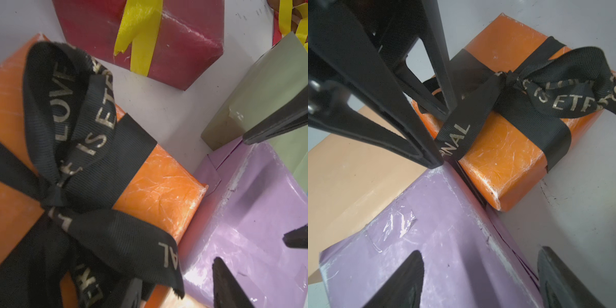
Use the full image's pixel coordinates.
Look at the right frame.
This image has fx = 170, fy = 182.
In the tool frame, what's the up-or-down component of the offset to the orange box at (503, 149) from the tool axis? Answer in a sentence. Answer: In the wrist camera image, the vertical offset of the orange box at (503, 149) from the gripper's pointing line is 2.9 cm up.
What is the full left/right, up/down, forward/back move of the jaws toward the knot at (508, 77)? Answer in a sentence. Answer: To touch the knot at (508, 77), the robot must shift its gripper 3.8 cm right, 7.9 cm up and 10.4 cm forward.
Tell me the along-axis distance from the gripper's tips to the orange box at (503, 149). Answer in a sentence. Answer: Depth-wise, along the approach, the orange box at (503, 149) lies in front of the fingers by 7.0 cm.
